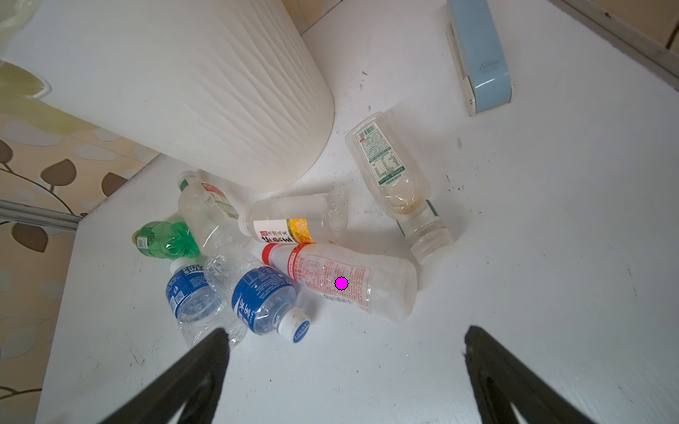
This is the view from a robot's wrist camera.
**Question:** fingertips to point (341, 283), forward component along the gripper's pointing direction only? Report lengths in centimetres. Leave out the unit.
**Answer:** 11.3

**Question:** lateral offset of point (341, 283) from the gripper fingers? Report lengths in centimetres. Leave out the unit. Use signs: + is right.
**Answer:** -0.4

